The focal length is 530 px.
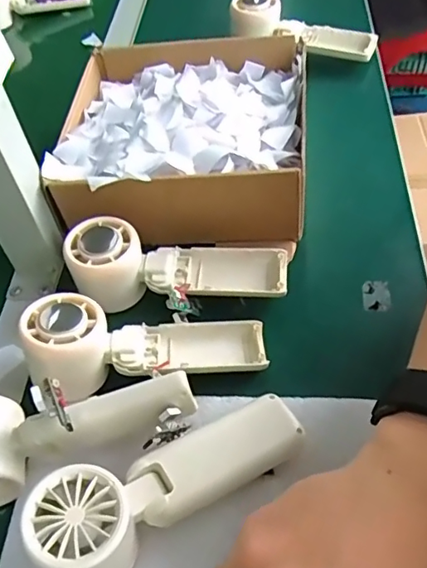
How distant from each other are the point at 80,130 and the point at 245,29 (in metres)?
0.27

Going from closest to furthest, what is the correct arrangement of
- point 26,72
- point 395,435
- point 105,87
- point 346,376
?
point 395,435
point 346,376
point 105,87
point 26,72

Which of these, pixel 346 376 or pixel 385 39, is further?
pixel 385 39

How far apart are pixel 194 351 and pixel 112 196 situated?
0.14 m

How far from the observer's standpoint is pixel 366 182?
0.49m

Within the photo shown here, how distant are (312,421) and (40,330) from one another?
185mm

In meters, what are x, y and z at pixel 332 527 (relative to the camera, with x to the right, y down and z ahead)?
(0.046, 0.093, 0.196)

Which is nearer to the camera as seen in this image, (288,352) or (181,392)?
(181,392)

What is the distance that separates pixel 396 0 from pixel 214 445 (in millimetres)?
1179

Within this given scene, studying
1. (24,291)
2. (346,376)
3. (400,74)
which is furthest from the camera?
(400,74)

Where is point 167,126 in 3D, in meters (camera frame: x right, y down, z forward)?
(-0.037, -0.127, 0.437)

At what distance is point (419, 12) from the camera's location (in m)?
1.20

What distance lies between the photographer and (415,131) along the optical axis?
1179mm

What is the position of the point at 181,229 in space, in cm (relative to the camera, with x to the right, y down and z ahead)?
(-2.7, -4.5, 44.5)

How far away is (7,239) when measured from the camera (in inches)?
16.94

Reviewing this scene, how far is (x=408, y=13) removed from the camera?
1.20m

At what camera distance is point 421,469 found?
0.686 ft

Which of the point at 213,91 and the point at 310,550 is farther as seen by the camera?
the point at 213,91

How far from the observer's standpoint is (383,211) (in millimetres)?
467

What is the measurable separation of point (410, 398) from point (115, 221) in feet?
0.84

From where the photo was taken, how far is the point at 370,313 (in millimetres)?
396

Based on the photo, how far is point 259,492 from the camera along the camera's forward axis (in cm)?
30.5

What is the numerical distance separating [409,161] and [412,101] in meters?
0.80
